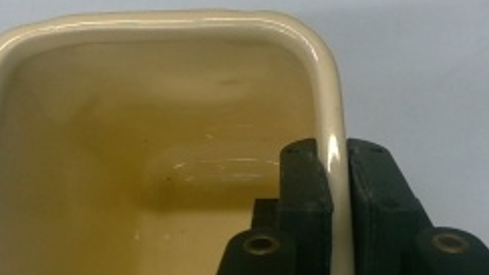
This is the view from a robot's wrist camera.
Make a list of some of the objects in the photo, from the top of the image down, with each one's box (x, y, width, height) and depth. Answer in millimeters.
- round metal object: [433, 233, 36, 22], 87 mm
- round metal object: [243, 235, 39, 20], 88 mm

